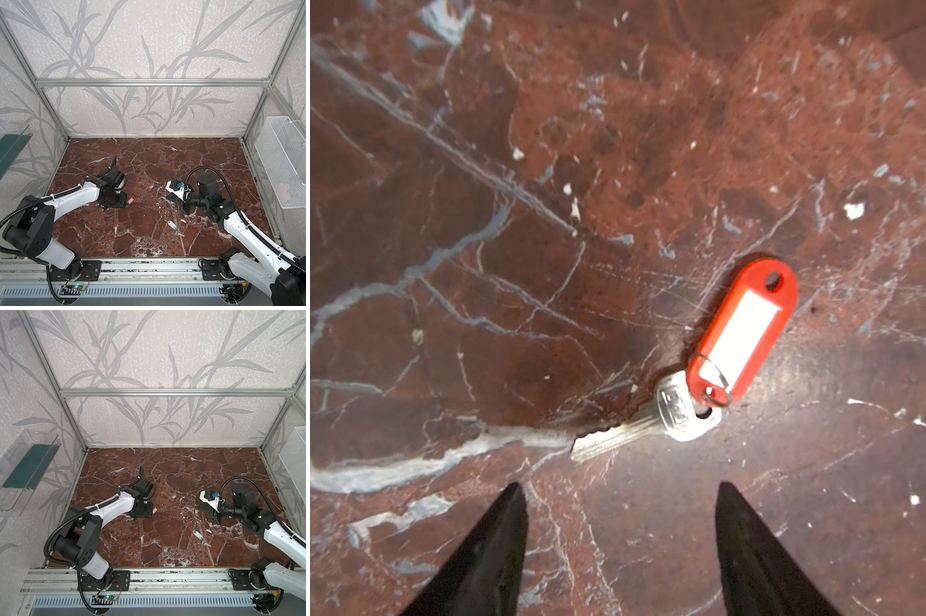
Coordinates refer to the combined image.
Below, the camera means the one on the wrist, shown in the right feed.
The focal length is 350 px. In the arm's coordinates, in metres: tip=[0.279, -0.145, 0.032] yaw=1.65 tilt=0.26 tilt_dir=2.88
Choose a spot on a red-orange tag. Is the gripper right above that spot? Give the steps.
Red-orange tag: at (747, 330)
Going straight down, the gripper lands at: (610, 448)
Gap right in the image ≈ 0.043 m
Gap up in the image ≈ 0.040 m
Image right, in the arm's axes = (cos(yaw), sin(yaw)) = (cos(1.65), sin(1.65)) = (-0.079, 0.997)
Image up, in the arm's axes = (-sin(yaw), cos(yaw)) = (-0.997, -0.079)
Move = gap right × image right + gap up × image up = 0.043 × (-0.079, 0.997) + 0.040 × (-0.997, -0.079) = (-0.043, 0.040) m
New position = tip + move = (0.279, -0.145) + (-0.043, 0.040) = (0.236, -0.105) m
Length of the move = √((-0.043)² + 0.040²) = 0.059 m
Lined up (within 0.02 m)? 0.059 ≥ 0.02, so no
